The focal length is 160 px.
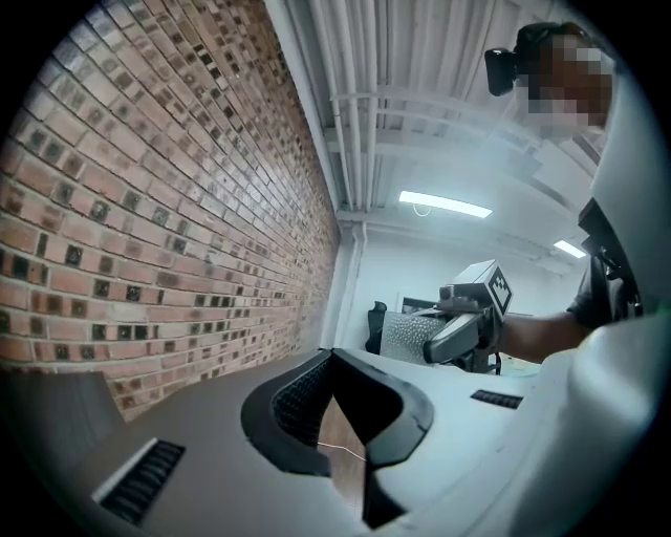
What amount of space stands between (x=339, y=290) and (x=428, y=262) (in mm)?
1757

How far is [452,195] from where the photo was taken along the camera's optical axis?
6.650 ft

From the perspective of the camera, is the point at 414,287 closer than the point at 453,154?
No

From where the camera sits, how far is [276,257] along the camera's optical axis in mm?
1040

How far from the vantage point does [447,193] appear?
2.026m

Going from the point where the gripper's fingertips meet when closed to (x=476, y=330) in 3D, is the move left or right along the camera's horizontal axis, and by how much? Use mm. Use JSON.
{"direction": "right", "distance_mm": 147}

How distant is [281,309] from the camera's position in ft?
4.018

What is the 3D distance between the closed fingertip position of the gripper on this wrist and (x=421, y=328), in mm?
88

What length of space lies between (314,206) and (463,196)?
91.71 inches

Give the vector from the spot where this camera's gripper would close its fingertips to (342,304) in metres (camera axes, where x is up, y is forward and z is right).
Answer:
(-0.598, 2.640, 0.132)

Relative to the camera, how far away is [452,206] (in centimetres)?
154.2

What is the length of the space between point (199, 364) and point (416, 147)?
232.3cm

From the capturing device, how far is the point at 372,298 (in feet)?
8.907

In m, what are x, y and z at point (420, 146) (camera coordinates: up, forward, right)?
(1.259, 1.270, 0.893)

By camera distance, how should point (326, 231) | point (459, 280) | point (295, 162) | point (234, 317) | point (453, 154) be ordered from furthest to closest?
1. point (326, 231)
2. point (453, 154)
3. point (295, 162)
4. point (234, 317)
5. point (459, 280)

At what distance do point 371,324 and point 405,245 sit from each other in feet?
5.121

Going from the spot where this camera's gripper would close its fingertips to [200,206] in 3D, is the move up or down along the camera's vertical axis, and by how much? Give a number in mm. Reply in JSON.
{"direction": "up", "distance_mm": 280}

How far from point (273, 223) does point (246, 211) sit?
243mm

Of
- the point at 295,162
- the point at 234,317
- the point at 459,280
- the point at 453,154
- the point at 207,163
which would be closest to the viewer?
the point at 459,280

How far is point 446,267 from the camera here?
2.609 meters

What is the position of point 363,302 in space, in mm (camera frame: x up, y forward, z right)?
(-612, 2722, 509)

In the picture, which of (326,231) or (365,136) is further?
(326,231)

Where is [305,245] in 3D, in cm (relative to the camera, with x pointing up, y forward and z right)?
(21.5, 151.0, -28.0)

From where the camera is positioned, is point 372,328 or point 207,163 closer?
point 207,163

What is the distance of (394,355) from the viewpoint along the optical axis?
0.147 m

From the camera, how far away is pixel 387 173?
2032 millimetres

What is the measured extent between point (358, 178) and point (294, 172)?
3.249ft
